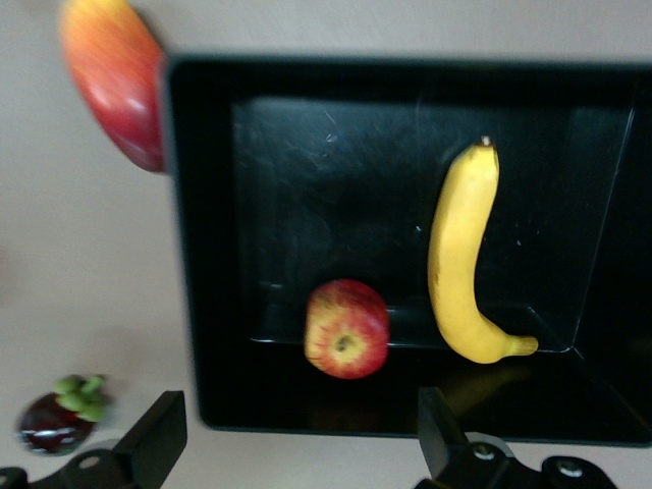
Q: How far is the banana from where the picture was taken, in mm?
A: 279 millimeters.
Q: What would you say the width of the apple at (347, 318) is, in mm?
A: 61 millimeters.
